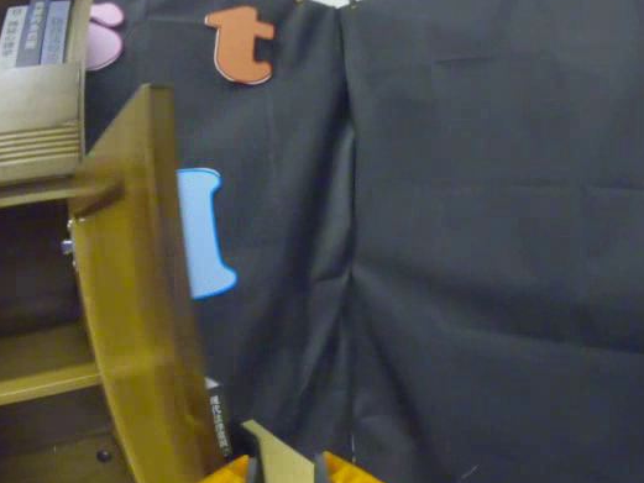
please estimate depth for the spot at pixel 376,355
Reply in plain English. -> It's about 997 mm away.
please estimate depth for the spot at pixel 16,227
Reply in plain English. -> It's about 516 mm away.
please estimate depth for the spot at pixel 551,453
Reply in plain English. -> It's about 630 mm away.
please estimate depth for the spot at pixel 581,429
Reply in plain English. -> It's about 595 mm away.
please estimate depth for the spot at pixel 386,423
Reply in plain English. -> It's about 986 mm away.
